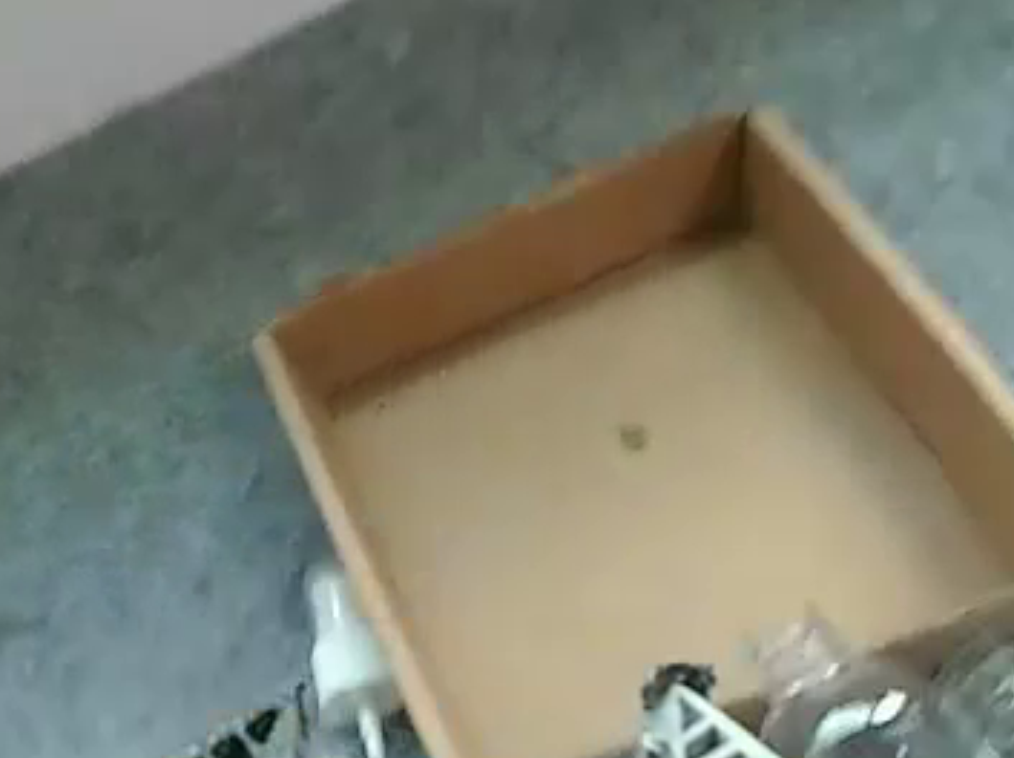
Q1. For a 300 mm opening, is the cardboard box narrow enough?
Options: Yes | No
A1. Yes

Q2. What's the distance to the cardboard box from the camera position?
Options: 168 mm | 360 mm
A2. 360 mm

